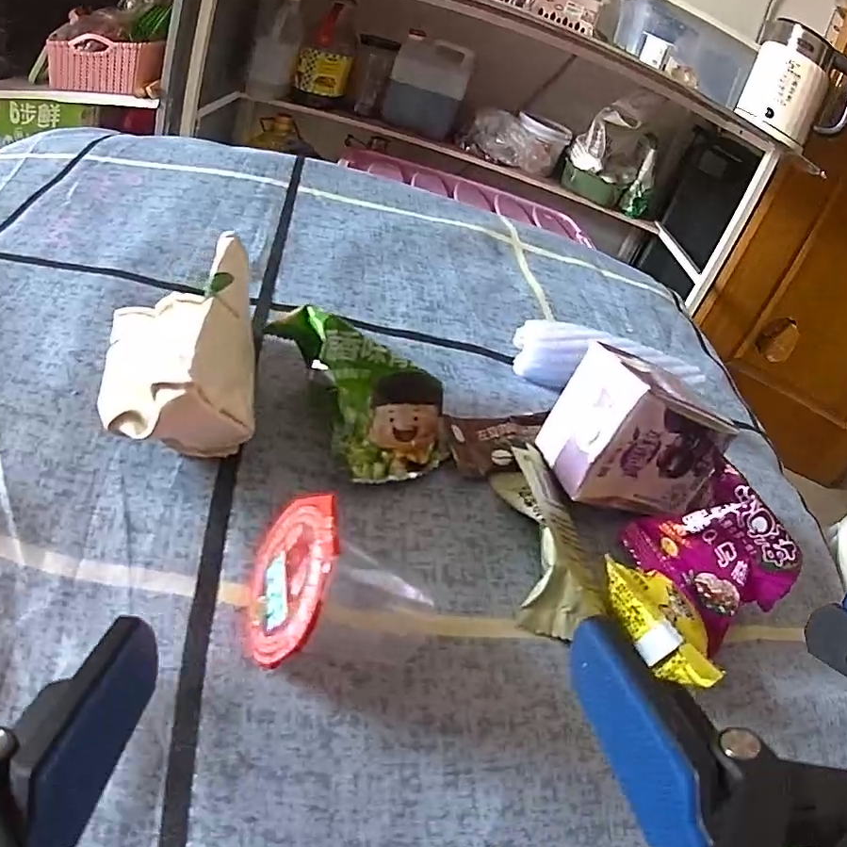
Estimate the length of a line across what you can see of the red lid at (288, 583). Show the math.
Real size ≈ 4.6 cm
Endpoints: (261, 667), (317, 494)
Size in pixels = √((317 - 261)² + (667 - 494)²) = 182 px
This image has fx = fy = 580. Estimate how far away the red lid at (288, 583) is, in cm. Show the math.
Depth = focal length × real size / size in pixels = 580 × 4.6 / 182 = 14.7 cm
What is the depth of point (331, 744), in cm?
13.8
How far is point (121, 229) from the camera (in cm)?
28.5
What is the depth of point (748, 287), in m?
1.029
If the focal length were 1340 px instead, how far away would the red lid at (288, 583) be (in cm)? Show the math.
Depth = focal length × real size / size in pixels = 1340 × 4.6 / 182 = 33.9 cm
